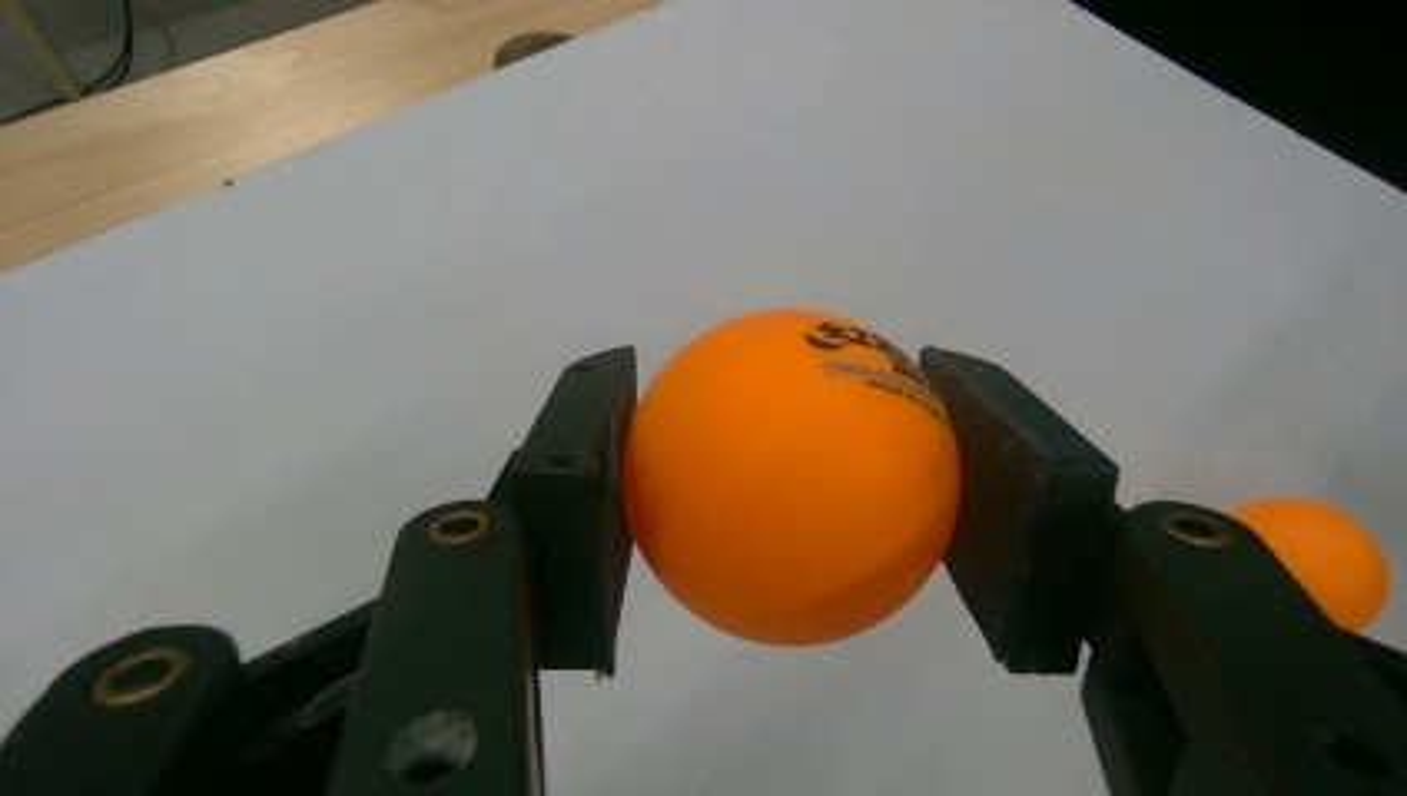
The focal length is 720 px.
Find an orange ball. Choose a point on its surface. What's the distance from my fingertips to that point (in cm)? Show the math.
Where the fingertips would meet: at (767, 411), depth ≈ 11.2 cm
Orange ball: at (788, 472), depth ≈ 8.0 cm
Ahead = object depth − fingertip depth = 8.0 − 11.2 = -3.2 cm
Right of the fingertips ≈ -0.1 cm
Down from the fingertips ≈ 0.6 cm
Total distance = √(ahead² + right² + down²) = √((-3.2)² + (-0.1)² + 0.6²) = 3.3 cm
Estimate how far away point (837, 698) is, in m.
0.19
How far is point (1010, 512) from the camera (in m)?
0.08
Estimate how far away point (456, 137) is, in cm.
28.0
